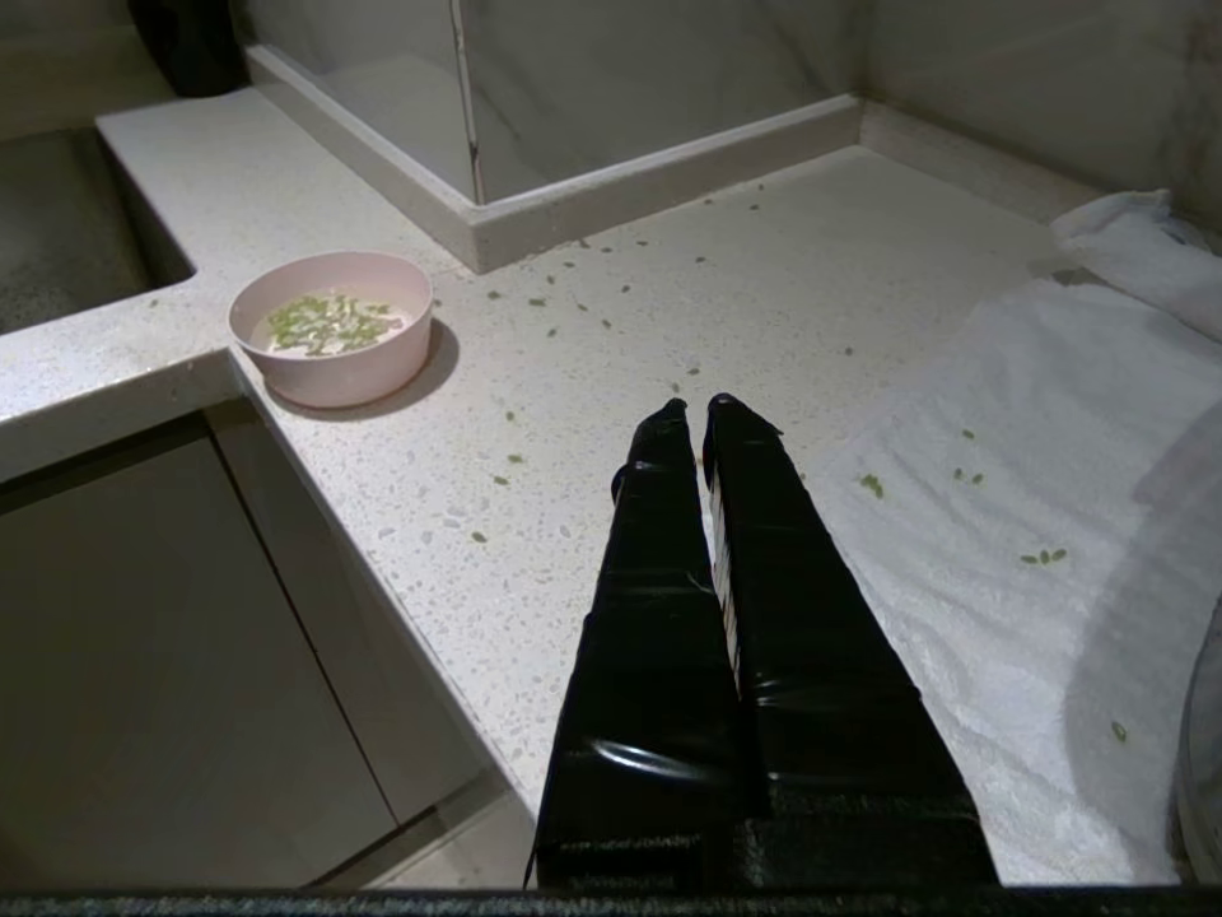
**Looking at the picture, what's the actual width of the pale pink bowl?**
~0.120 metres.

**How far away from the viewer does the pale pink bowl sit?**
~0.464 metres.

